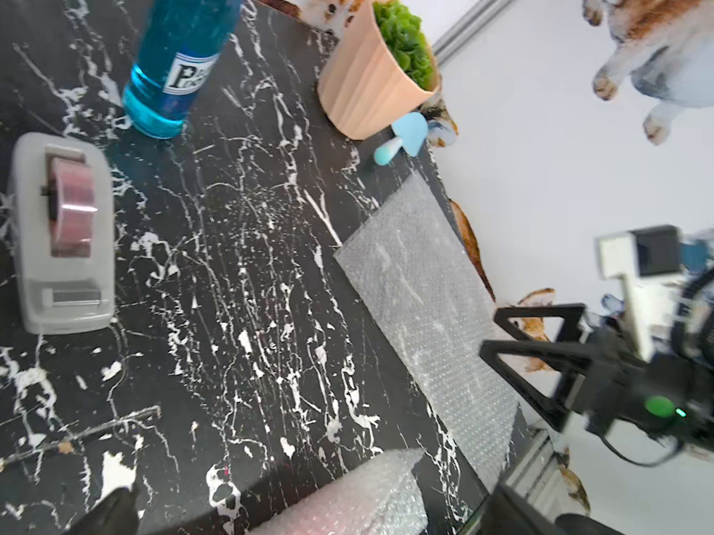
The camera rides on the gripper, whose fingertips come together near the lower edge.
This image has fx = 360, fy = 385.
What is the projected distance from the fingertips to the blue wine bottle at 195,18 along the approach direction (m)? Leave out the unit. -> 0.233
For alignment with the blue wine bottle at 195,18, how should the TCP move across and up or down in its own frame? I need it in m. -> 0.079 to the left / 0.139 up
